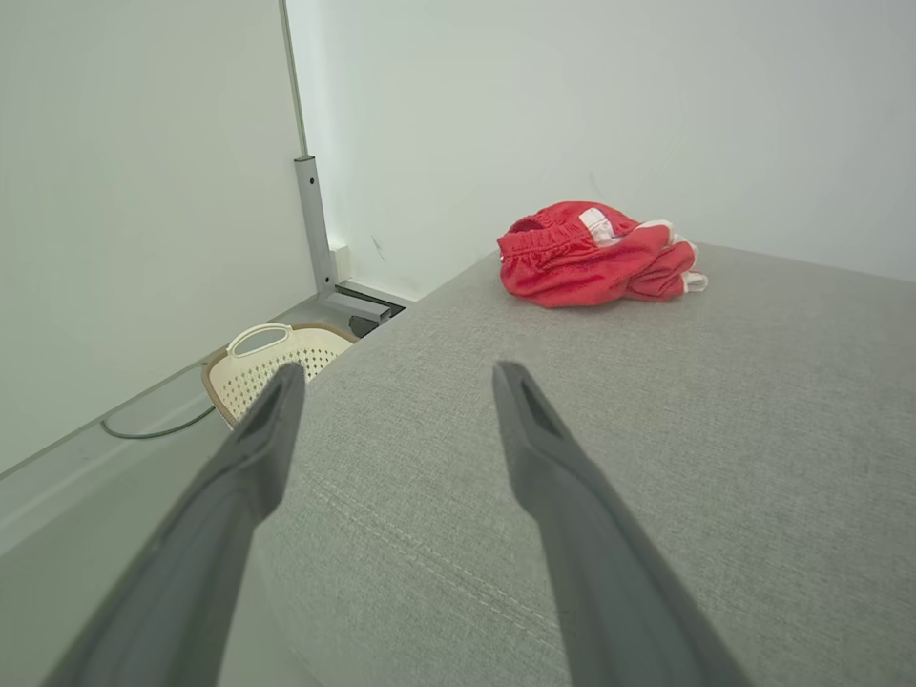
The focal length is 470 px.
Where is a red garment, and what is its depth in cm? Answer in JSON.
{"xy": [594, 255], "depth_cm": 36.0}
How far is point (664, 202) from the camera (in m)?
0.65
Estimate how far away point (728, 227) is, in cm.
61.4
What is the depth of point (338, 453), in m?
0.31
